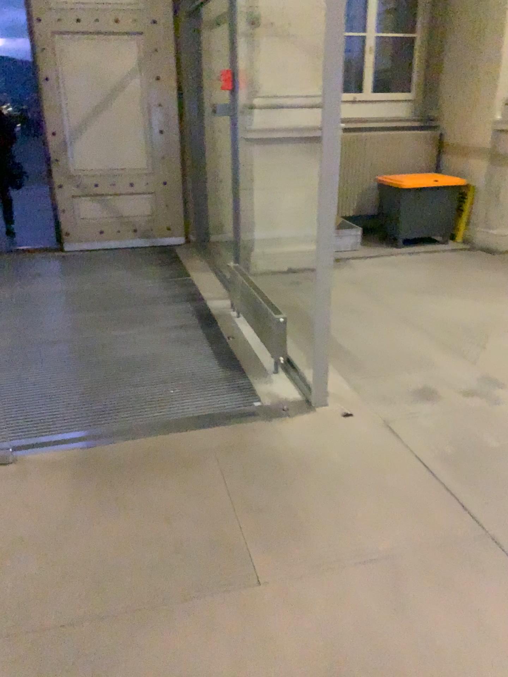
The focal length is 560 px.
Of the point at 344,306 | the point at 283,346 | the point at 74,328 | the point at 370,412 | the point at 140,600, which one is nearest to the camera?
the point at 140,600

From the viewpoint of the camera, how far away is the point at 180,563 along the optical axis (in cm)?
200

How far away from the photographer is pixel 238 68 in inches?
161

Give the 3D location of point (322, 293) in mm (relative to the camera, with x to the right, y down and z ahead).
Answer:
(421, -226, 3400)

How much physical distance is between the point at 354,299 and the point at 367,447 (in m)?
2.15

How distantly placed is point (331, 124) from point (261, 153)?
2.10 feet

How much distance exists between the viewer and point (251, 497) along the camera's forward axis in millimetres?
2334

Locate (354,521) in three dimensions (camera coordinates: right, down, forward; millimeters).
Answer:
(396, 740, 2197)

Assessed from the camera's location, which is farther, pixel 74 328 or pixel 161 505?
pixel 74 328

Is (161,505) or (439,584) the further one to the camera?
(161,505)

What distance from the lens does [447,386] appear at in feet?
10.6

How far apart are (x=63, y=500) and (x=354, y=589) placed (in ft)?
3.98

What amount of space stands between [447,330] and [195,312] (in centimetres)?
187

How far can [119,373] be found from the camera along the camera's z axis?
3.42m

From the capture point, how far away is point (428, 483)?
7.89 feet

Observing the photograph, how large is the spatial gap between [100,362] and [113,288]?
4.92ft

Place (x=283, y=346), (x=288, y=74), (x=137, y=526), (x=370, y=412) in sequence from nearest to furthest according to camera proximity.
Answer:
(x=137, y=526) → (x=370, y=412) → (x=283, y=346) → (x=288, y=74)

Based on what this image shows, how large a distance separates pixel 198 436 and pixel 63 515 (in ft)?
2.47

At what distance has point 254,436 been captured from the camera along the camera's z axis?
9.09 ft

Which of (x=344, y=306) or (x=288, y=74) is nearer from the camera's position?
(x=344, y=306)

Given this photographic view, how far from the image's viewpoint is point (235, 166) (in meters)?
4.32

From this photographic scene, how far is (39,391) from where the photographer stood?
322 cm

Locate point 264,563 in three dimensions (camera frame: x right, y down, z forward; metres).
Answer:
(0.04, 0.82, 2.00)
